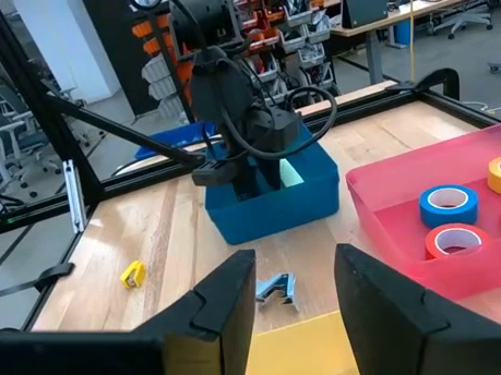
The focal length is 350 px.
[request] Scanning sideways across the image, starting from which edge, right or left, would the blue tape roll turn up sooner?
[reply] right
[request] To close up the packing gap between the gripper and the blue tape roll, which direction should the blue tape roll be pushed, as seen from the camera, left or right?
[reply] left
